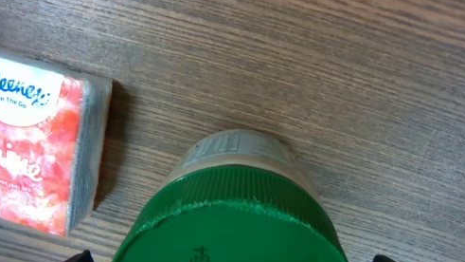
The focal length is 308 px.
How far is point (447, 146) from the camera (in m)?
0.14
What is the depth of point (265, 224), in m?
0.07
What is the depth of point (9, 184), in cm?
13.3
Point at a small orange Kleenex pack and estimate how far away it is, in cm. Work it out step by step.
Position in the image: (27, 139)
Opposite edges: (12, 221), (37, 61)
Size in pixels = sqrt((37 - 12)^2 + (221 - 61)^2) = 162 px
Real size ≈ 7.2 cm
Distance = focal length * real size / size in pixels = 308 * 7.2 / 162 = 13.7 cm
